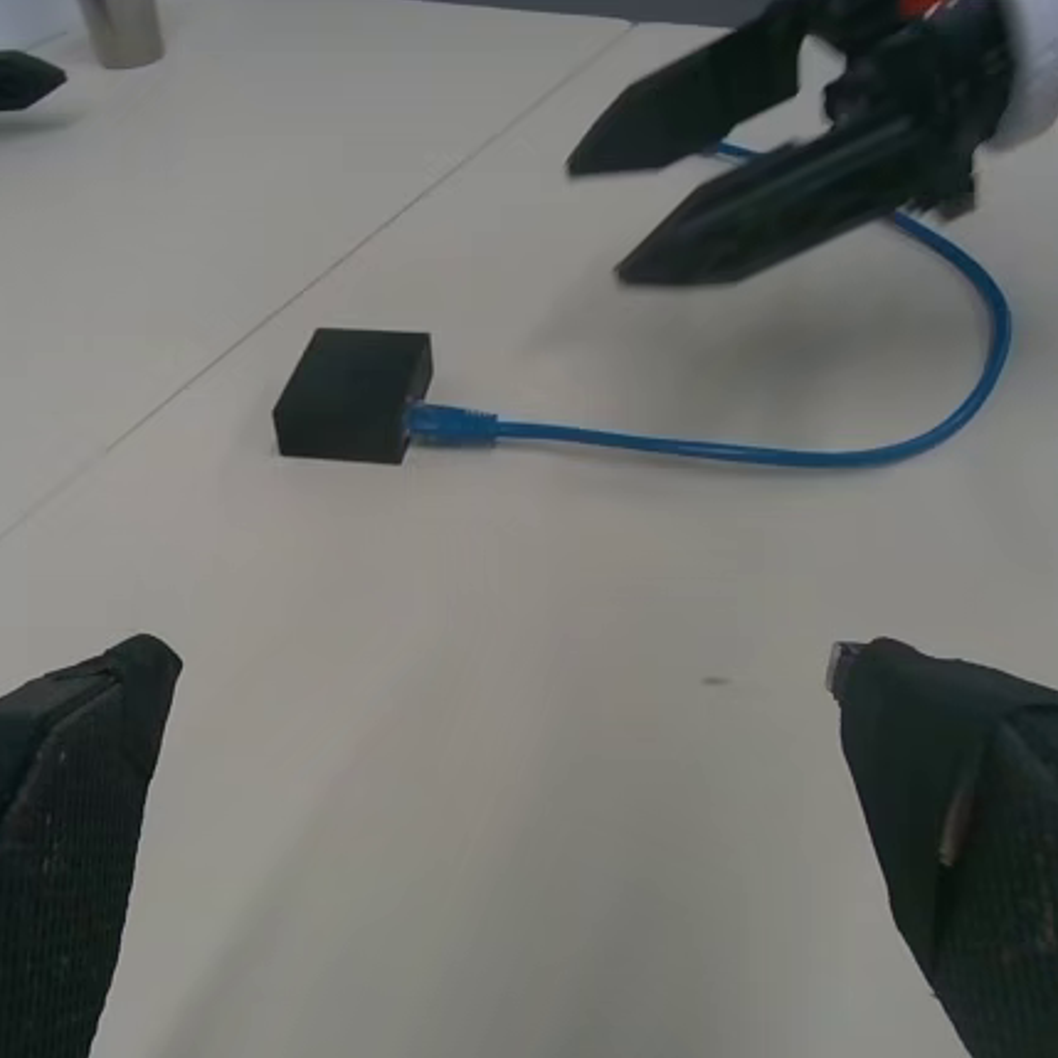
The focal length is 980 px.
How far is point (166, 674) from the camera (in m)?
0.102
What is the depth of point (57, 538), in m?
0.300
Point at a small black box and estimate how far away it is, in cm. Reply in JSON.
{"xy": [358, 378], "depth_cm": 32.0}
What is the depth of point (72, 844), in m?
0.075
